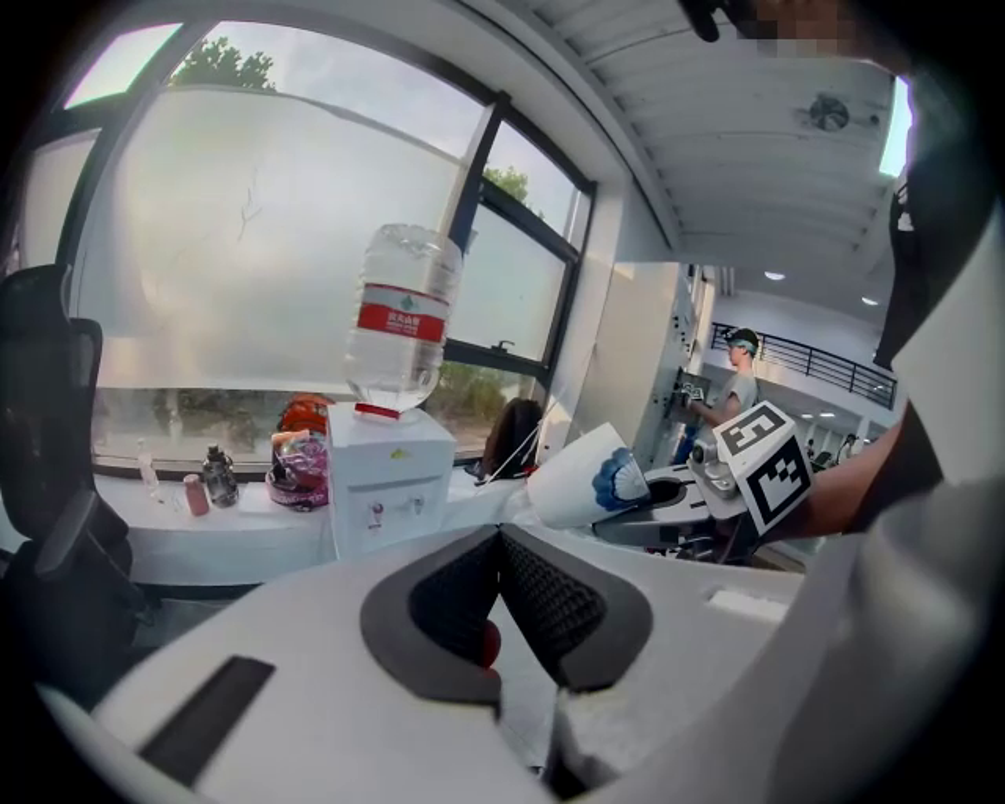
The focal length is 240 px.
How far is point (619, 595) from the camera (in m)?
0.047
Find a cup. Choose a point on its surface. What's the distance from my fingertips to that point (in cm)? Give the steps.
Where the fingertips would meet: at (517, 512), depth ≈ 11.0 cm
Cup: at (594, 478), depth ≈ 17.9 cm
Ahead = object depth - fingertip depth = 17.9 - 11.0 = 6.9 cm
Right of the fingertips ≈ 6.7 cm
Down from the fingertips ≈ 0.7 cm
Total distance = sqrt(ahead^2 + right^2 + down^2) = sqrt(6.9^2 + 6.7^2 + 0.7^2) = 9.6 cm
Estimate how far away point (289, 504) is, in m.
0.655
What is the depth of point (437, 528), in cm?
68.6
